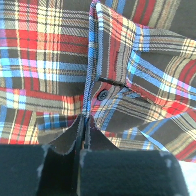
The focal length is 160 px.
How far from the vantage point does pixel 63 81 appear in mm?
178

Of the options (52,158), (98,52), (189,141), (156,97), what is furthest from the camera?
(189,141)

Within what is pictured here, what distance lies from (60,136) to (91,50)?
8.8 cm

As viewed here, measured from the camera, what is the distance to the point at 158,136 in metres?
0.254

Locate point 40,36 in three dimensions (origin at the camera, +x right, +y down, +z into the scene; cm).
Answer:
(-5.7, -6.1, 15.5)

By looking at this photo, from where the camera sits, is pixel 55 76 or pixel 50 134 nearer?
pixel 55 76

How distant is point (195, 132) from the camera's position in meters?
0.248

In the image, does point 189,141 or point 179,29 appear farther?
point 189,141

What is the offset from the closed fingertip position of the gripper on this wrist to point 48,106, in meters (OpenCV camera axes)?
(-0.046, -0.010, 0.030)

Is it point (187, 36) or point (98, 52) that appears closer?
point (98, 52)

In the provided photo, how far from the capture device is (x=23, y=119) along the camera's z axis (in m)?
0.205

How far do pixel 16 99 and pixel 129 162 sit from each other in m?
0.172

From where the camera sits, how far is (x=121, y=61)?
171mm

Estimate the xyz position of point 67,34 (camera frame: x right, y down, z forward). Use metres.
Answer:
(-0.030, -0.063, 0.159)

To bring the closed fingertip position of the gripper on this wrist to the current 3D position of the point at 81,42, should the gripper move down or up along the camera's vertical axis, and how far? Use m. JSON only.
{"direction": "up", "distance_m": 0.075}

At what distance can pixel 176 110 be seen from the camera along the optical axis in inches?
8.26

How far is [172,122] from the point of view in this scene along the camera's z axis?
23.8 centimetres

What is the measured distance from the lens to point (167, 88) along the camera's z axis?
0.197 metres

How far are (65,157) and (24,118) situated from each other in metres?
0.184

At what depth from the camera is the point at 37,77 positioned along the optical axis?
0.171 meters

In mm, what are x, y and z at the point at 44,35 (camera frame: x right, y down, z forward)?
(-53, -62, 156)

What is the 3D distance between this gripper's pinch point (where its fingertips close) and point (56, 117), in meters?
0.069

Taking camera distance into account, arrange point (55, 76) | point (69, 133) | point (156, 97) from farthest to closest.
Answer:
point (156, 97) → point (55, 76) → point (69, 133)

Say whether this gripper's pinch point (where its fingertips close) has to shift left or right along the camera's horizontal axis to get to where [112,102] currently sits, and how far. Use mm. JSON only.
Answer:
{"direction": "right", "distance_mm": 28}

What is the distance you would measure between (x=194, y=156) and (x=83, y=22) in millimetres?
275

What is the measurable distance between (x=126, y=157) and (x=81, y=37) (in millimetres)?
150
